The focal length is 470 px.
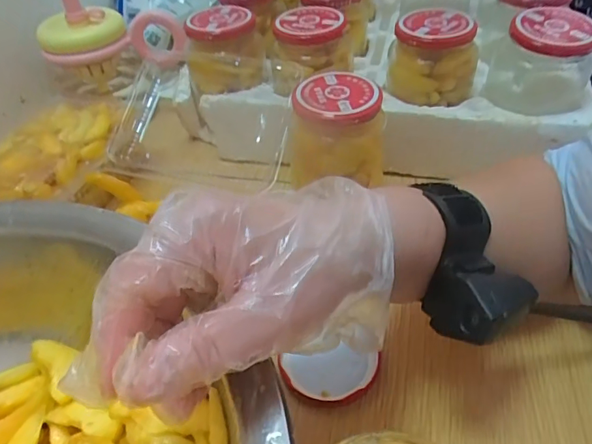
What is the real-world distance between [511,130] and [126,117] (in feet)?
1.224

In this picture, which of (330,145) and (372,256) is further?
(330,145)

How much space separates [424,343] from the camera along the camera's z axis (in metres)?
0.333

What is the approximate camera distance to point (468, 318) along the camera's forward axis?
0.757 ft

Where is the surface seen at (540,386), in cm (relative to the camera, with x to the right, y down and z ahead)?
(16.7, 11.2, 32.2)

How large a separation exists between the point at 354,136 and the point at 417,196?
0.122 m

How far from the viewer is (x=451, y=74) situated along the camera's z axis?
1.394ft

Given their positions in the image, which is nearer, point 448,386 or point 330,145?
point 448,386

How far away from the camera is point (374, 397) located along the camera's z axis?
1.040 ft

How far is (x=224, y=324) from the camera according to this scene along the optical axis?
0.177m

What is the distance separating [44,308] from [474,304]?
0.929 ft

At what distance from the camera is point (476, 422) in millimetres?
309

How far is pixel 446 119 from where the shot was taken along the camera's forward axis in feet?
1.406

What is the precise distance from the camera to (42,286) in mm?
324

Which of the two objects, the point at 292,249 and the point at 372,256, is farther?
the point at 372,256

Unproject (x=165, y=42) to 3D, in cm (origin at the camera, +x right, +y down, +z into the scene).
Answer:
(-17.2, -23.6, 62.4)

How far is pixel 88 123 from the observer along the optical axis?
0.471 meters

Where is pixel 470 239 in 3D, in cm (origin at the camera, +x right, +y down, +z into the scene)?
(9.8, 1.0, 26.4)

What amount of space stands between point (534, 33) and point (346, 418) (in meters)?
0.340

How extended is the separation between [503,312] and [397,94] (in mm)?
269

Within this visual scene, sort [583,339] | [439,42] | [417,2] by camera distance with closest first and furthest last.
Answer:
[583,339], [439,42], [417,2]

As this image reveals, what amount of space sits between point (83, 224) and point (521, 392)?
0.309m

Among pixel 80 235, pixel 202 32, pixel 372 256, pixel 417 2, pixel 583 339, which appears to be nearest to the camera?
pixel 372 256
